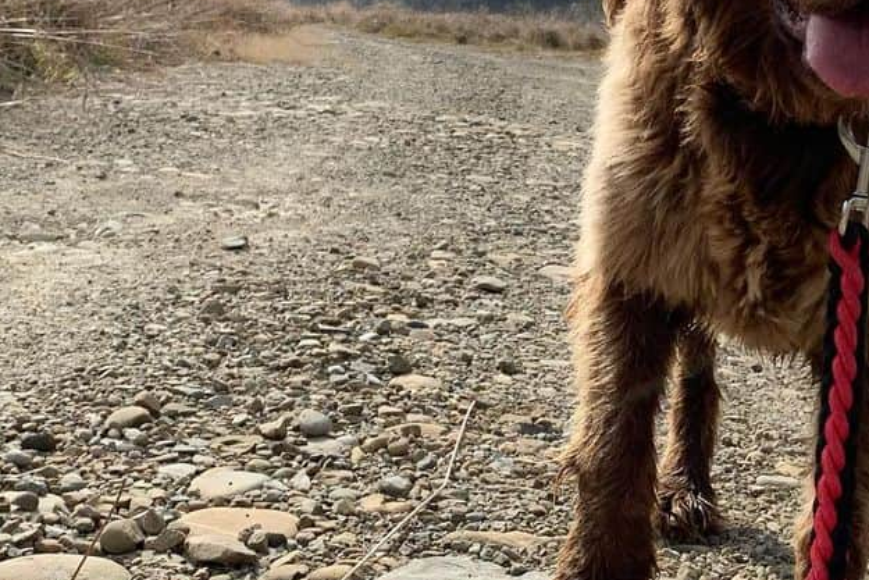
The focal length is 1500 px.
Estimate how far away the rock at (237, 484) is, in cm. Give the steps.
Edge pixels: (188, 491), (276, 486)
Physical span: about 4.5 cm
Apparent span = sqrt((276 - 188)^2 + (491 - 486)^2) = 88 px
Depth = focal length * physical span / apparent span = 1500 * 4.5 / 88 = 76.7 cm
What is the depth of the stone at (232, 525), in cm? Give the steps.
Edge pixels: (180, 519), (298, 528)
Physical span: about 5.8 cm
Apparent span = sqrt((298 - 180)^2 + (528 - 519)^2) = 118 px
Depth = focal length * physical span / apparent span = 1500 * 5.8 / 118 = 73.7 cm
